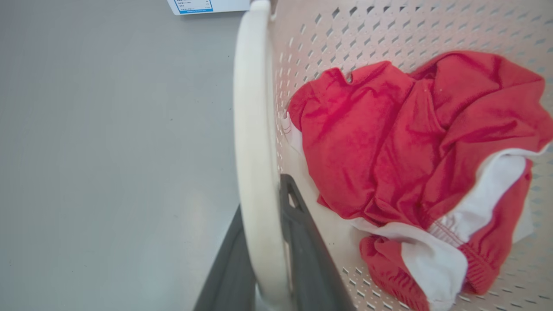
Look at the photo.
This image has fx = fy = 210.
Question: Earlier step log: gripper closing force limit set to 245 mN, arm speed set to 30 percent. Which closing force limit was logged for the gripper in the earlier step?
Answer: The closing force limit was logged as 245 mN.

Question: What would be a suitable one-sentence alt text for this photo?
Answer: A dark gripper reaches in at the rim of a cream-white perforated basket holding crumpled red and white fabric.

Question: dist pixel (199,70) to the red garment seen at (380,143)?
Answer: I'd say 226 mm.

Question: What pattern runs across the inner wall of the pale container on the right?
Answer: The wall is covered with rows of small holes.

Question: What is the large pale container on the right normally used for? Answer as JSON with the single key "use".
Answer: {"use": "holding laundry"}

